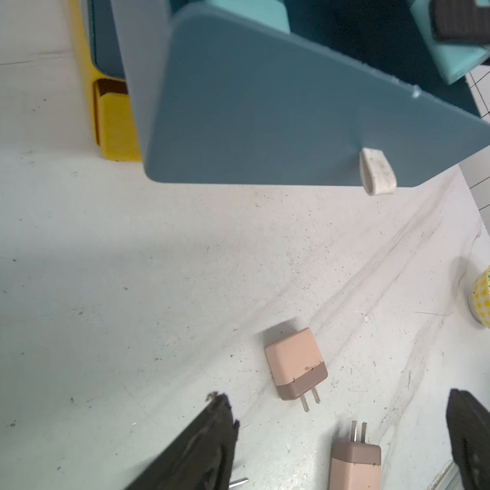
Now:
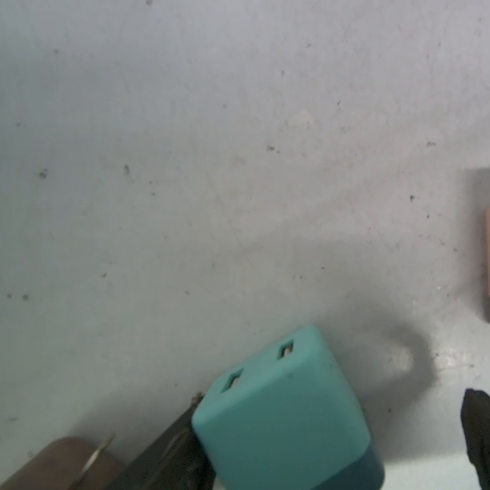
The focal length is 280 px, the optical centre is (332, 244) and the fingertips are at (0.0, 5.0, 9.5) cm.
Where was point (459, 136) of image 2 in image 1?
[246, 322]
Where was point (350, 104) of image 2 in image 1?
[194, 325]
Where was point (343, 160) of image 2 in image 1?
[195, 351]
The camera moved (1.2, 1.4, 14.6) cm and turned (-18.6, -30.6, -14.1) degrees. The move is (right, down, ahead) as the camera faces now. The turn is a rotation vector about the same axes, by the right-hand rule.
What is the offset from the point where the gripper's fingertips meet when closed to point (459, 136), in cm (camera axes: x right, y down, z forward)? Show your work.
In image 1: (246, 322)
Lens distortion: small, but non-square pixels can throw off triangulation
Depth by eye ≈ 9.7 cm
Right of the camera ≈ 4.4 cm
Down from the camera ≈ -3.5 cm
Offset = (right, down, depth) − fingertips = (4.4, -3.5, 9.7) − (0.0, 5.0, 9.5) = (4.4, -8.5, 0.2) cm
Between the fingers? no
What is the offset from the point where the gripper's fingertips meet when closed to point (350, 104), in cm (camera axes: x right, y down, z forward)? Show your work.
In image 1: (194, 325)
Lens distortion: small, but non-square pixels can throw off triangulation
Depth by eye ≈ 9.2 cm
Right of the camera ≈ 0.6 cm
Down from the camera ≈ -4.3 cm
Offset = (right, down, depth) − fingertips = (0.6, -4.3, 9.2) − (0.0, 5.0, 9.5) = (0.6, -9.3, -0.3) cm
Between the fingers? no
